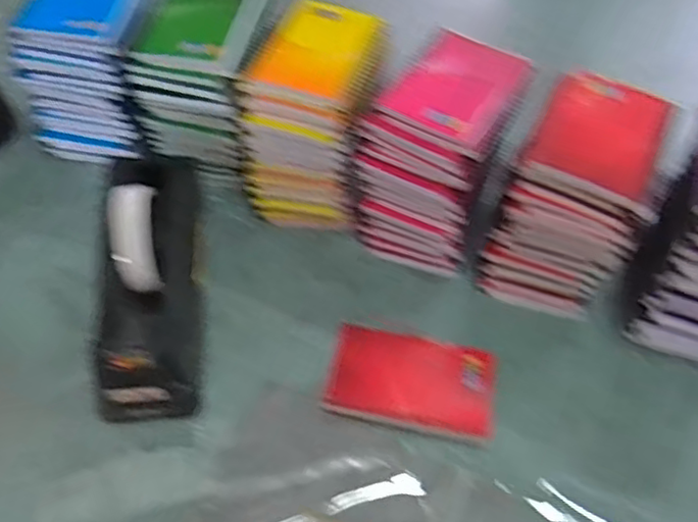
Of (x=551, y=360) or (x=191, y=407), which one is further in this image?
(x=551, y=360)

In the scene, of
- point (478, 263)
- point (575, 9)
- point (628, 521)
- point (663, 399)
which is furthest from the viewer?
point (575, 9)

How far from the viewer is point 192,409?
50.9 centimetres

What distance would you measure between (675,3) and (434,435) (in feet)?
3.303

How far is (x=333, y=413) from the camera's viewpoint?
0.519 metres

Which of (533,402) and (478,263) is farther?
(478,263)

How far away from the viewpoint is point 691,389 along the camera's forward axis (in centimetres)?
54.7

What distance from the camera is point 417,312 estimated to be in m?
0.593

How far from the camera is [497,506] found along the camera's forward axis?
483 millimetres

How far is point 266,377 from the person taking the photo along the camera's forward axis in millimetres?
541

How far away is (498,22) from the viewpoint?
50.18 inches

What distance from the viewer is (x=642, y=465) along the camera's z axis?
49.6 centimetres

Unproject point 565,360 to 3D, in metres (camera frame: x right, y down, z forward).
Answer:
(0.186, 0.085, 0.566)

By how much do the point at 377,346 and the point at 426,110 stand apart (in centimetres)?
19.8

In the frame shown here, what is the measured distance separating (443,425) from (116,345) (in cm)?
25.5

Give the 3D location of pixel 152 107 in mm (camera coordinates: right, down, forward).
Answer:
(-182, -143, 614)

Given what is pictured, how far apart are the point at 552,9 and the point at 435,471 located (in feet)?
3.361

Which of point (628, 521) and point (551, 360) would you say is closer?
point (628, 521)

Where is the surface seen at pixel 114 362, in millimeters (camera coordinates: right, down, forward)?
(-158, 68, 446)

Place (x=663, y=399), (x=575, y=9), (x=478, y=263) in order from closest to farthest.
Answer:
(x=663, y=399), (x=478, y=263), (x=575, y=9)

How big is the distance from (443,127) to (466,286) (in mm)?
159

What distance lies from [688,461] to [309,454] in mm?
284

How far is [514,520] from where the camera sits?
1.558 feet
